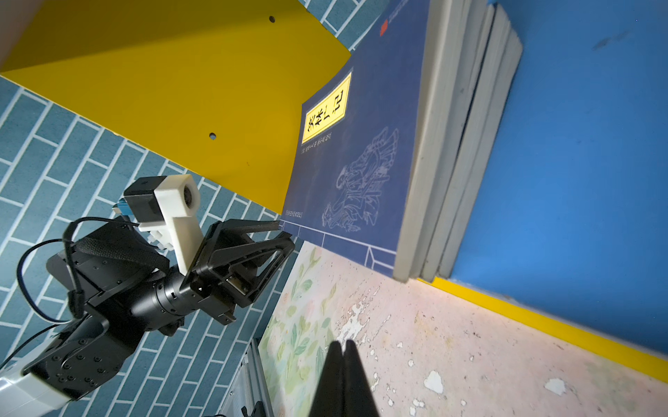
In terms of depth, which comes first from the camera: the spot at pixel (89, 70) or the spot at pixel (294, 37)? Tell me briefly.
The spot at pixel (89, 70) is in front.
Find the depth of the spot at pixel (494, 347). (in cm) Tell me briefly.
I'd estimate 20.9 centimeters.
What is the distance between the camera and the spot at pixel (539, 342)? (in cm) Tell me briefly.
Somewhere near 18.7 centimeters.
Estimate the true distance between the spot at pixel (539, 342) and the spot at pixel (89, 70). (in cm) Tell me briefly.
Best guess: 40.4 centimeters.
